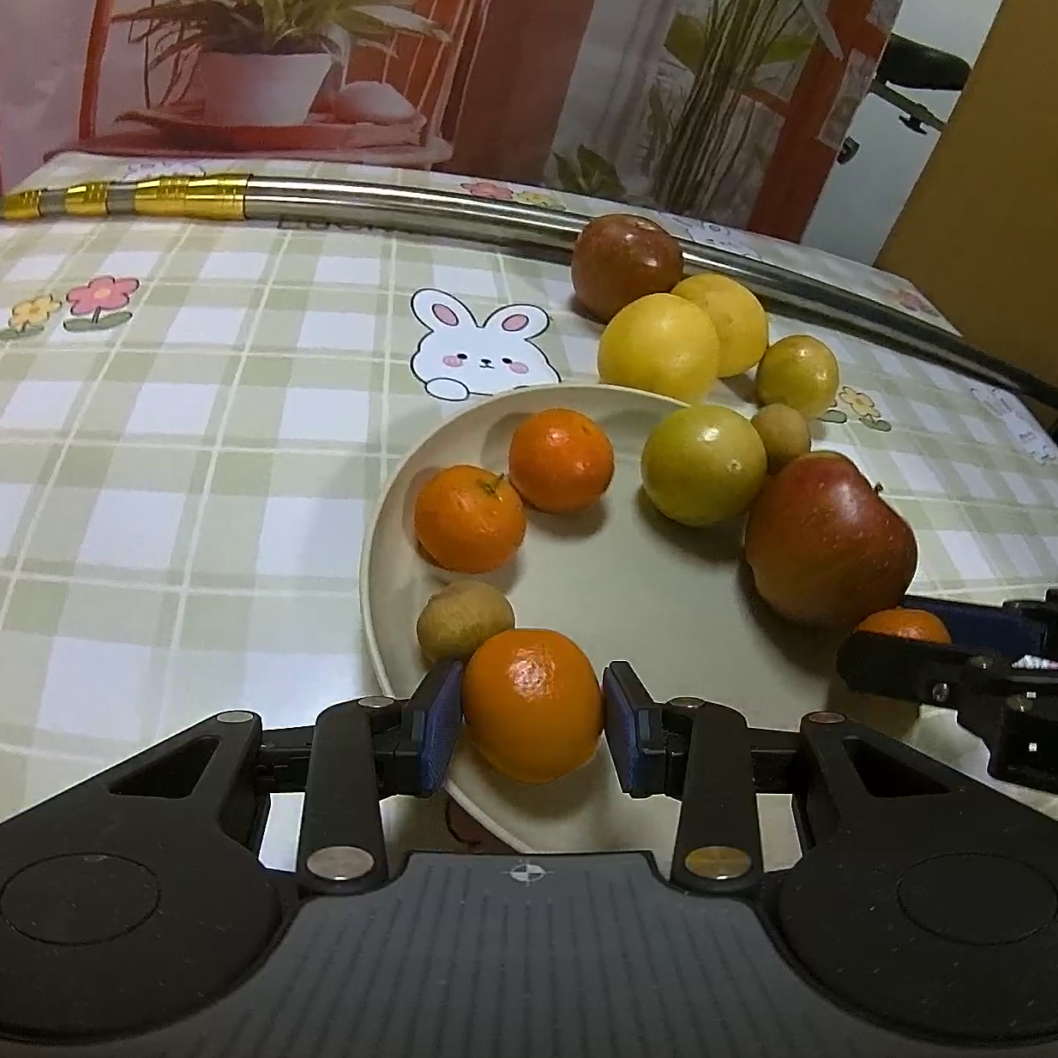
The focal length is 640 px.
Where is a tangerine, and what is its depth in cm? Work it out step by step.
Pixel: (532, 695)
Edges: (505, 631), (560, 777)
Size in pixels = sqrt((560 - 505)**2 + (777 - 631)**2) = 156 px
True size ~ 3.5 cm
Depth = focal length * true size / size in pixels = 640 * 3.5 / 156 = 14.4 cm
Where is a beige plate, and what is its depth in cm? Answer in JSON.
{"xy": [657, 595], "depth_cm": 22.1}
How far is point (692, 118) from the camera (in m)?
0.628
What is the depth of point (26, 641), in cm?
15.0
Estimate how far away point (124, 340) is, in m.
0.244
